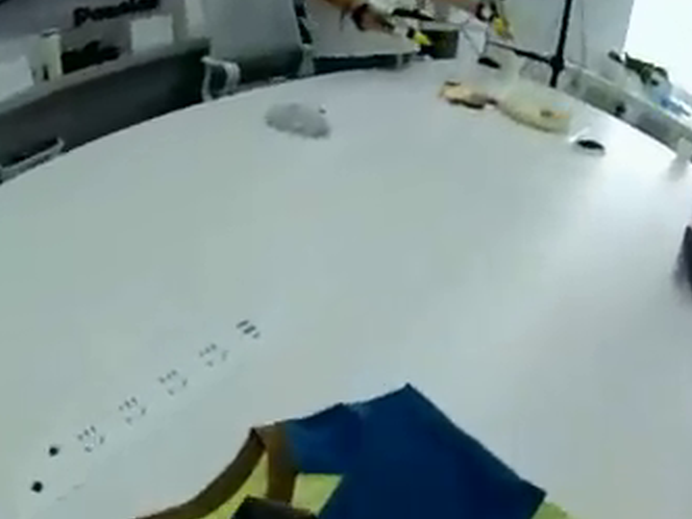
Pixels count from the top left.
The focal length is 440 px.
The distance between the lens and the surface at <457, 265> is 49.6 cm.
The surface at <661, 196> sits 85.0 cm from the camera.
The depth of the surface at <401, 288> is 45.3 cm.
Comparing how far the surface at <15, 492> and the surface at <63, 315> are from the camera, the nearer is the surface at <15, 492>.
